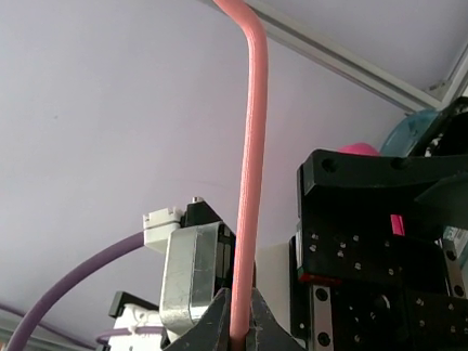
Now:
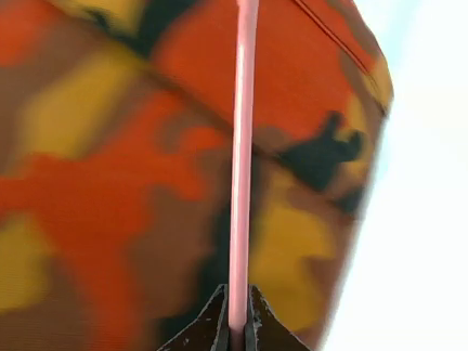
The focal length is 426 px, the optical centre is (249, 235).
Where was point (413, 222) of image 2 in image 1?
out of view
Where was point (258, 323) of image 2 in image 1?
on the gripper
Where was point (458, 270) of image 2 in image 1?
out of view
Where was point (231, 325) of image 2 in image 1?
on the gripper
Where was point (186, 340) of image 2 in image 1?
on the gripper
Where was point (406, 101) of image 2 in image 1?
out of view
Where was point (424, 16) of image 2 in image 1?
out of view
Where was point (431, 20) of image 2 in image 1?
out of view
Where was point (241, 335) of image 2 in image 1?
on the gripper
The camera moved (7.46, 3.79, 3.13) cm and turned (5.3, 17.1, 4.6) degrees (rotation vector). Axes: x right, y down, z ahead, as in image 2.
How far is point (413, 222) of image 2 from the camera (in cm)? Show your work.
Match in image 1: out of view, so can't triangulate
Depth ≈ 48.8 cm
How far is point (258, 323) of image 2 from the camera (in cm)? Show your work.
Match in image 1: it moves with the camera, so can't triangulate
Depth ≈ 10.5 cm
